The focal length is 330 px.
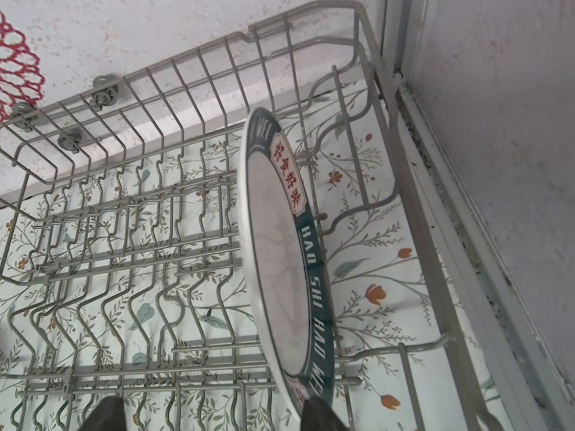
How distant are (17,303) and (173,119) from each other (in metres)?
0.290

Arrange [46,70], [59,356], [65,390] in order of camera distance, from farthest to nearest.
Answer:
[46,70], [59,356], [65,390]

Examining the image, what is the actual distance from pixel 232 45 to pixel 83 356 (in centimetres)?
34.7

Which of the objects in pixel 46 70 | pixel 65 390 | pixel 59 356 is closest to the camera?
pixel 65 390

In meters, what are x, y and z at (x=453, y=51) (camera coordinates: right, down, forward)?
(0.141, -0.136, 0.340)

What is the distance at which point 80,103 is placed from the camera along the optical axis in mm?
362

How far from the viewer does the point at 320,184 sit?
342 mm

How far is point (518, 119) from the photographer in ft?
0.928

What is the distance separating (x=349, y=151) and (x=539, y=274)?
0.172 m

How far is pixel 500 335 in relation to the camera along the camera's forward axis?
0.305 meters

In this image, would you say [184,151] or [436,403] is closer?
[436,403]

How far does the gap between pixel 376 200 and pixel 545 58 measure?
0.443 feet

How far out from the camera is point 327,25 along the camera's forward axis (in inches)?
14.57

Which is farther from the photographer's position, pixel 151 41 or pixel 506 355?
pixel 151 41

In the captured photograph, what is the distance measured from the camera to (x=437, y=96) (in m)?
0.383

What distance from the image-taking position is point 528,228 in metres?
0.298

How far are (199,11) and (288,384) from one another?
343 millimetres

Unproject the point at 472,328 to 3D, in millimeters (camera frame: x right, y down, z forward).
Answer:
(129, 78, 273)

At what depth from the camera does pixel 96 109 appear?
352mm

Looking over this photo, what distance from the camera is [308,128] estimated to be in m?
0.374

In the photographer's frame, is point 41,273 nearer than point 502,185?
No

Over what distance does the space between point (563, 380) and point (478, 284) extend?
80 millimetres

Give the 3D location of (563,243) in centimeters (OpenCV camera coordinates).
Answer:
(17.8, 1.9, 26.8)
